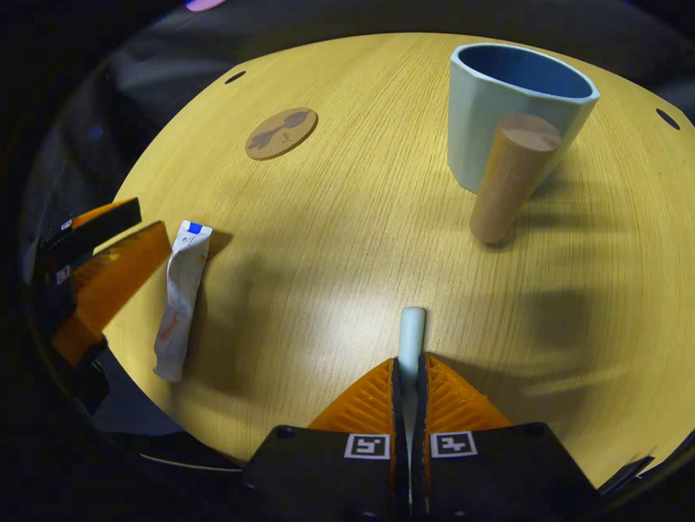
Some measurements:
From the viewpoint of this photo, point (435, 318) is 141 millimetres away.
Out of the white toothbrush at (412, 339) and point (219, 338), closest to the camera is the white toothbrush at (412, 339).
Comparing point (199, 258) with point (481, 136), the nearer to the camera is point (481, 136).
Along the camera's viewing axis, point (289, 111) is 251 millimetres out.
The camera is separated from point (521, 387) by 111 millimetres.
